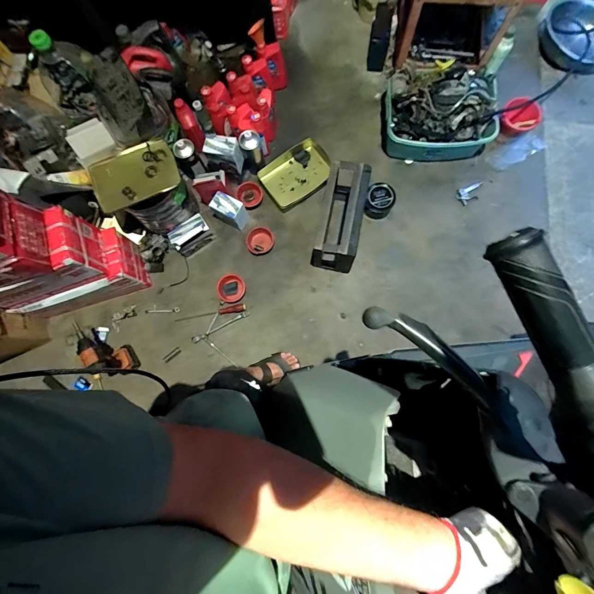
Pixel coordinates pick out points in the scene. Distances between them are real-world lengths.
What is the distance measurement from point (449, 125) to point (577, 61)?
86.3 cm

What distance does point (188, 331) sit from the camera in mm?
1377

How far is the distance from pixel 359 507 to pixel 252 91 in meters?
1.634

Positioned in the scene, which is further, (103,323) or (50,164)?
(103,323)

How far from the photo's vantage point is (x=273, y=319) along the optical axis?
1367 millimetres

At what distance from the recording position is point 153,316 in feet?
4.622

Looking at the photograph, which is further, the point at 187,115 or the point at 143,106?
the point at 187,115

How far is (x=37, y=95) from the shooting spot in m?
1.242

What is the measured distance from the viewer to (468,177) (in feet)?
4.704

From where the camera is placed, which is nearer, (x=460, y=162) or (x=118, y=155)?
(x=118, y=155)

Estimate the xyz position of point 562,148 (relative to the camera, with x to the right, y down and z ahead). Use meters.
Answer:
(1.263, -0.706, 1.502)

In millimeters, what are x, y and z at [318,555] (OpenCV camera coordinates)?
(19, 223, 272)

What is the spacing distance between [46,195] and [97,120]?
34.9cm

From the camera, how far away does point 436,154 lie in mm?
1389

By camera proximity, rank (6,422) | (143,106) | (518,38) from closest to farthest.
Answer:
1. (6,422)
2. (143,106)
3. (518,38)

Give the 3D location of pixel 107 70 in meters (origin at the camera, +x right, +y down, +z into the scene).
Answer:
(-0.656, -0.782, 1.090)

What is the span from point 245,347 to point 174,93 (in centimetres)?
110.8

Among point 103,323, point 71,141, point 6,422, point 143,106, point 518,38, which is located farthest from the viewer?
point 518,38

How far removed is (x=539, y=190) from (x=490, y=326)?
2.261 ft

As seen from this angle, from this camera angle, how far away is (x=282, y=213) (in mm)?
1453

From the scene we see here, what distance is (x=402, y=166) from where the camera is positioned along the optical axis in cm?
146.9

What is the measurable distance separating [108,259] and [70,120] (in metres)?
0.562

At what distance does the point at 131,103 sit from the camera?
1.114 meters
